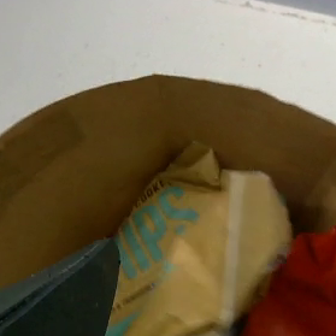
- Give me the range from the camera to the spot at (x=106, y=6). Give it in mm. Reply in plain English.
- Relative to the camera, the spot at (x=106, y=6) sits at a depth of 792 millimeters.
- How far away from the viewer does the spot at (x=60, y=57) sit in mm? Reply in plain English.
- The photo places the spot at (x=60, y=57) at a depth of 759 millimeters.
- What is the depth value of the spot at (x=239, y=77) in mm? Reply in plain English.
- From the look of it, the spot at (x=239, y=77) is 667 millimeters from the camera.
